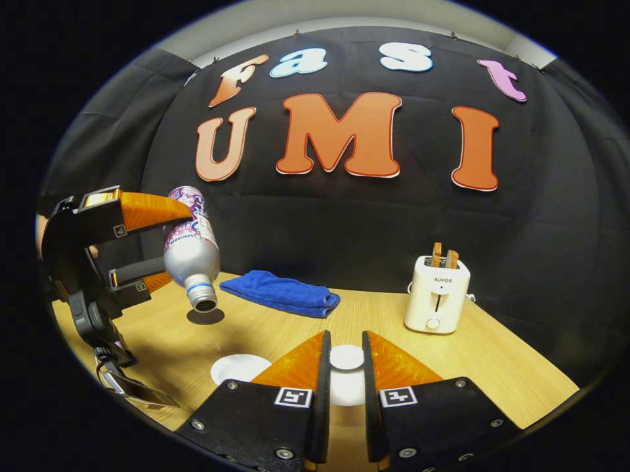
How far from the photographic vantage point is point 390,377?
7.8 centimetres

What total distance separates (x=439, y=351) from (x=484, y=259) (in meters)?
0.37

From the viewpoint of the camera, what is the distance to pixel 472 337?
0.30 metres

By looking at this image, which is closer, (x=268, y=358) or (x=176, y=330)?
(x=268, y=358)

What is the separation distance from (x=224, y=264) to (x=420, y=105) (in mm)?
934

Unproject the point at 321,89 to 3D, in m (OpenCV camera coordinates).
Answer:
(0.000, -0.550, 0.539)

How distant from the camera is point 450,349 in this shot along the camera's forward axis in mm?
288

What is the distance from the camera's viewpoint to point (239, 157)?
66.5 centimetres

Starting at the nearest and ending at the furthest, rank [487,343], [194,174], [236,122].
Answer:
[487,343] < [236,122] < [194,174]

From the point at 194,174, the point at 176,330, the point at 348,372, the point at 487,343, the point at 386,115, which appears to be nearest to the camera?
the point at 348,372

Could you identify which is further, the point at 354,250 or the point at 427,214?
the point at 354,250

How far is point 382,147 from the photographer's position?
0.52 m

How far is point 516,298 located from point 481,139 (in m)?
0.59

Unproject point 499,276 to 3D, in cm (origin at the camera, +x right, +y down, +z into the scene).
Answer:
(56.5, 14.5, 45.8)

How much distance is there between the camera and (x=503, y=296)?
452 millimetres

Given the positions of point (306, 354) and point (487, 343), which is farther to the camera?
point (487, 343)

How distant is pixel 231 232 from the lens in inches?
29.34

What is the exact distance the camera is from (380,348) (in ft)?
0.37

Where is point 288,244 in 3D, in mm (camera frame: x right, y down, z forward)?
(-88, 33, 688)

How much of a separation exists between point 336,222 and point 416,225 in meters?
0.23

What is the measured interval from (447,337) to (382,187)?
466 millimetres

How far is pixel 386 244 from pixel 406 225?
0.09 metres

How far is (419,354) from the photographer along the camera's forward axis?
295mm
